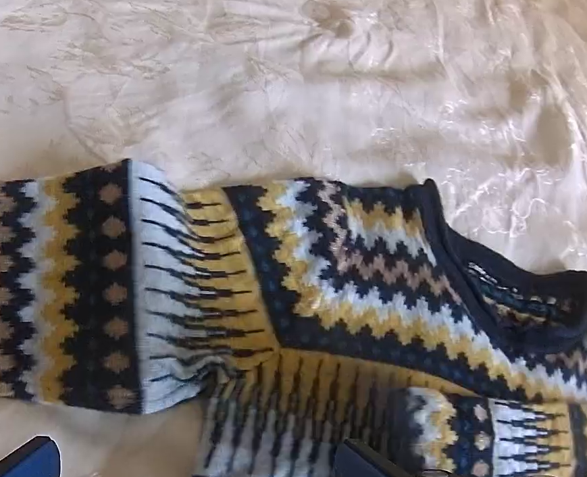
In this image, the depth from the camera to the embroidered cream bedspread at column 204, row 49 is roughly 38.8 cm.
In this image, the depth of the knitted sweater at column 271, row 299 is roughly 28.5 cm.
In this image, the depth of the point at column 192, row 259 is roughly 27.2 cm.
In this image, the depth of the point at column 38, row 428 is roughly 20.6 cm.
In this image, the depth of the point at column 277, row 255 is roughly 30.1 cm.
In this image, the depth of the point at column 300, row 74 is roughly 40.1 cm.
